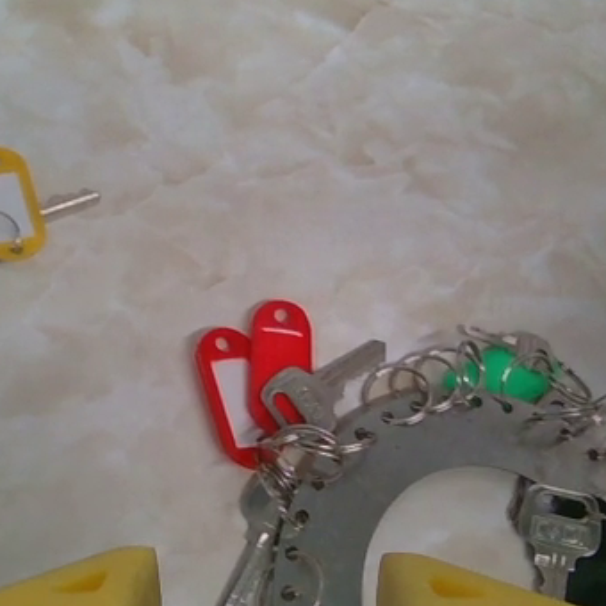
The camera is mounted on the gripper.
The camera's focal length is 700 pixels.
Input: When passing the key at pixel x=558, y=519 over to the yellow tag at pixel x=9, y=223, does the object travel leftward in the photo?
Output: Yes
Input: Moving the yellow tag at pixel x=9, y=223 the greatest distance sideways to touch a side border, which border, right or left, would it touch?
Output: Right
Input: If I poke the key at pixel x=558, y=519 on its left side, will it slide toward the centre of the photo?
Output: No
